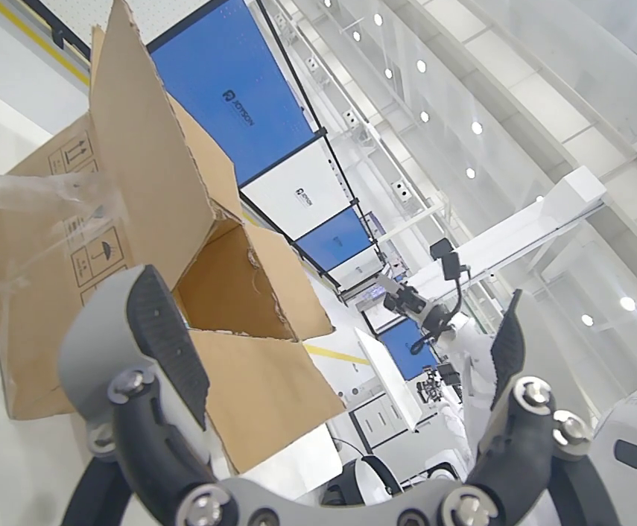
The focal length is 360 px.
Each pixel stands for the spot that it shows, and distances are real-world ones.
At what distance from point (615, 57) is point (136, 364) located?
5.754m

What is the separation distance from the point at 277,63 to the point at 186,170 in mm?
2919

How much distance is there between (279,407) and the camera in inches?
13.28

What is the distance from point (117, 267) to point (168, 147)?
0.112m

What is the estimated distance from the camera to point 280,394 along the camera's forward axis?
357mm

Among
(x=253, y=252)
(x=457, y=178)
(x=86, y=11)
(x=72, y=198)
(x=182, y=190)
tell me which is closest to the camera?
(x=182, y=190)

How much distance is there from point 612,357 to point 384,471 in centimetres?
547.9

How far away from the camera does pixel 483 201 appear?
6580 mm

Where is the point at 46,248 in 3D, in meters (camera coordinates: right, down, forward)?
(-0.260, -0.014, 0.344)

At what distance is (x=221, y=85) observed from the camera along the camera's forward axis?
2.753 meters

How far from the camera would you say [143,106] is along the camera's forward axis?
0.285 metres

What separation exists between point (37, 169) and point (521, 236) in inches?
225.08

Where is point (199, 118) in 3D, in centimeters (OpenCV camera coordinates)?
(-95.7, -116.6, 291.8)

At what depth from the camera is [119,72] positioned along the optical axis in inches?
12.17

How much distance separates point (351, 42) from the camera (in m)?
7.556

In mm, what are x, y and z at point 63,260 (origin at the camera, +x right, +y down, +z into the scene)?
(-236, -2, 332)

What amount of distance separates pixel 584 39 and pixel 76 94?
5.418 meters

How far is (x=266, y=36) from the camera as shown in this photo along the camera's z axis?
2567mm

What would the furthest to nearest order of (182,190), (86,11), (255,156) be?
(255,156), (86,11), (182,190)

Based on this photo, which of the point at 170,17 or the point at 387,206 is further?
the point at 387,206

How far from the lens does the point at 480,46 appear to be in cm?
520.9

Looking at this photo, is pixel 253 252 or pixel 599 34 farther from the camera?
pixel 599 34

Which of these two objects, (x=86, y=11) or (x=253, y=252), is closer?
(x=253, y=252)
